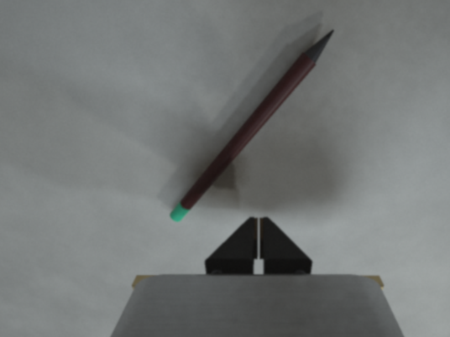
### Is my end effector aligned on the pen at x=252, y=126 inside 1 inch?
no

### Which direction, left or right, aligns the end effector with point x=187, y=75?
left

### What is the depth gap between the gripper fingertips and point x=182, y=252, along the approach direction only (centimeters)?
about 1.9 centimeters

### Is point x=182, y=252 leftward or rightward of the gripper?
left

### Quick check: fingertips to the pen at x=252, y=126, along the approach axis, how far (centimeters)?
about 0.7 centimeters

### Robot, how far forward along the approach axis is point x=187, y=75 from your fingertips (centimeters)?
about 1.7 centimeters

